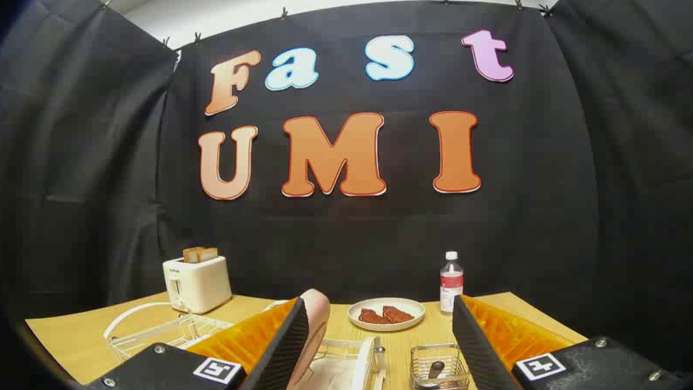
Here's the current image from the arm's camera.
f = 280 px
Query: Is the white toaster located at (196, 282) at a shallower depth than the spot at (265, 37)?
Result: yes
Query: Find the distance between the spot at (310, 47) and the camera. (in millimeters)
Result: Somewhere near 998 mm.
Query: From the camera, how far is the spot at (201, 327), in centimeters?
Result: Close to 47.4 cm.
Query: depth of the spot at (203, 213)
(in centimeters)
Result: 100.7 cm.
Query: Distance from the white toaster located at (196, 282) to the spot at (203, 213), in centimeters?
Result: Somewhere around 44.3 cm.
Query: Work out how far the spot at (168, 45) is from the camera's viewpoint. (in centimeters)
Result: Estimated at 113.0 cm.
